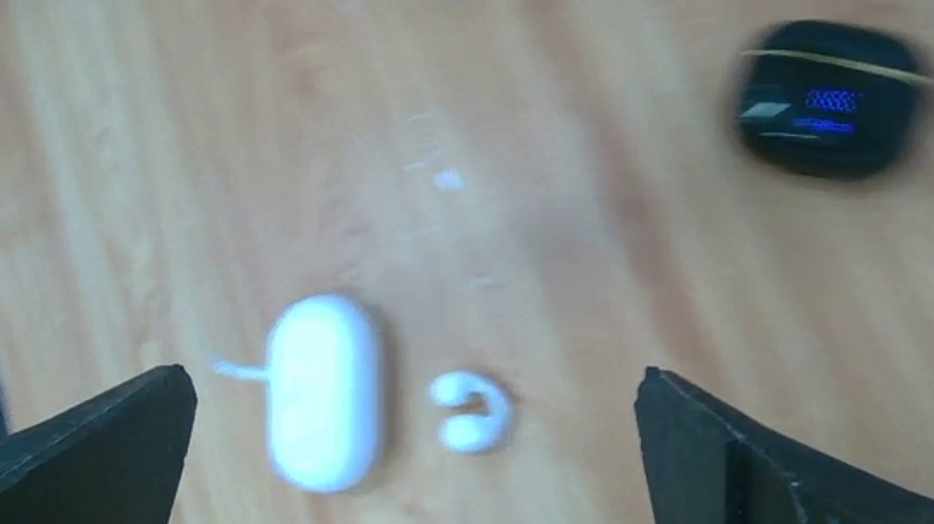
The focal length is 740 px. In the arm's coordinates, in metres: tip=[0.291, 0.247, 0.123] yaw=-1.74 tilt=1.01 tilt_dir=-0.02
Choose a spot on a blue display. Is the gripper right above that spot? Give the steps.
Blue display: at (824, 99)
Where the gripper would land: (491, 387)
Offset right in the image ≈ 0.103 m
Offset up in the image ≈ 0.082 m
Image right, in the arm's axes = (cos(yaw), sin(yaw)) = (cos(-1.74), sin(-1.74)) = (-0.168, -0.986)
Image up, in the arm's axes = (-sin(yaw), cos(yaw)) = (0.986, -0.168)
Move = offset right × image right + offset up × image up = 0.103 × (-0.168, -0.986) + 0.082 × (0.986, -0.168) = (0.064, -0.115) m
New position = tip + move = (0.291, 0.247) + (0.064, -0.115) = (0.355, 0.132) m
Distance to move = √(0.064² + (-0.115)²) = 0.132 m
Lined up (within 0.02 m)? 0.132 ≥ 0.02, so no
